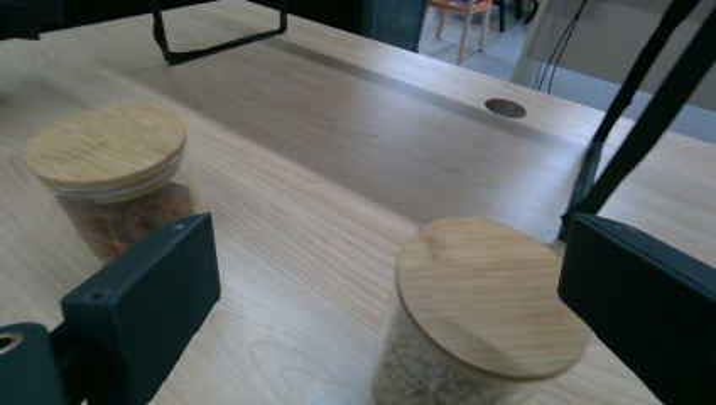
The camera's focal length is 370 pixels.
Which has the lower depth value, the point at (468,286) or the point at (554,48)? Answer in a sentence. Checking the point at (468,286) against the point at (554,48), the one with less depth is the point at (468,286).
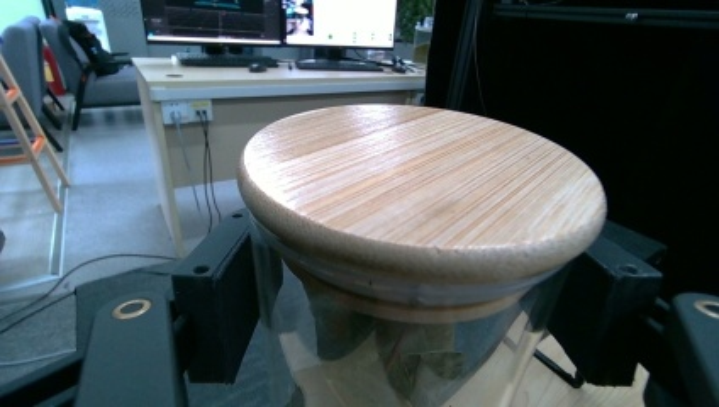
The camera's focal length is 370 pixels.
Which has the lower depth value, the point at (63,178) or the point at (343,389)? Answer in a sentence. Checking the point at (63,178) against the point at (343,389), the one with less depth is the point at (343,389).
